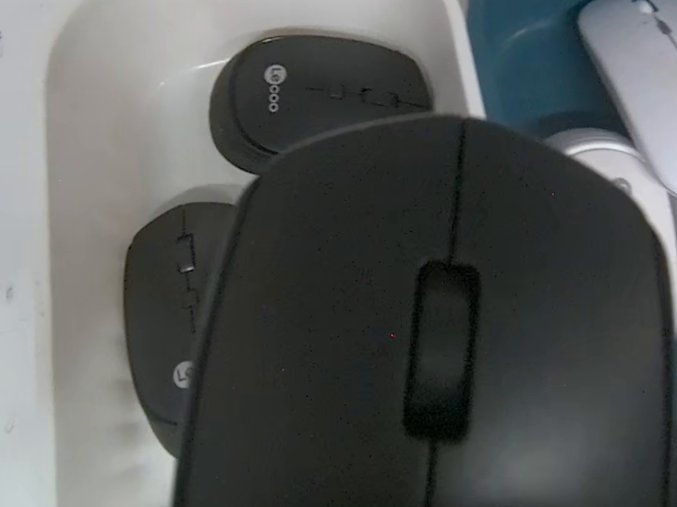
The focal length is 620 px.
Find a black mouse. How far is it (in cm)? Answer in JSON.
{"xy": [301, 84], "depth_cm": 26.7}
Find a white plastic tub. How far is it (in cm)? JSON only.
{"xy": [147, 42], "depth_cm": 27.3}
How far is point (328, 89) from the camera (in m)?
0.268
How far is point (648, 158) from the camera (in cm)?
24.8
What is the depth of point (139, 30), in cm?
26.5
